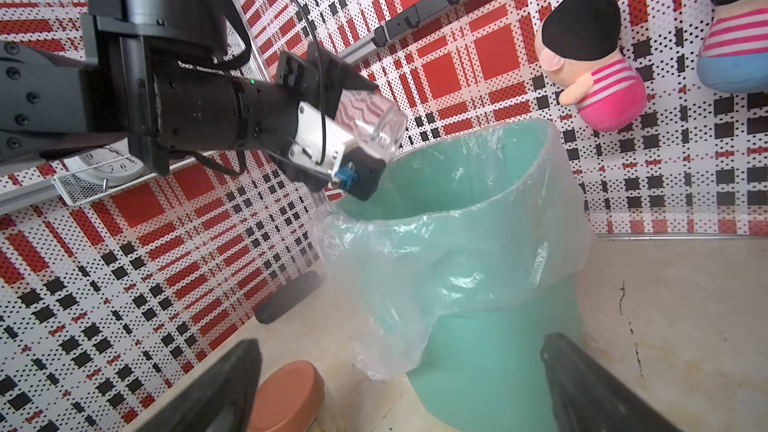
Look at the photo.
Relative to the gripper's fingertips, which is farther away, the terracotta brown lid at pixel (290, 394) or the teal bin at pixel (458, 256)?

terracotta brown lid

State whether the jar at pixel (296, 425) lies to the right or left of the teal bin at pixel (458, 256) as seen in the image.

left

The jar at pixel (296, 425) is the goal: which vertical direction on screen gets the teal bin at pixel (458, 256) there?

down

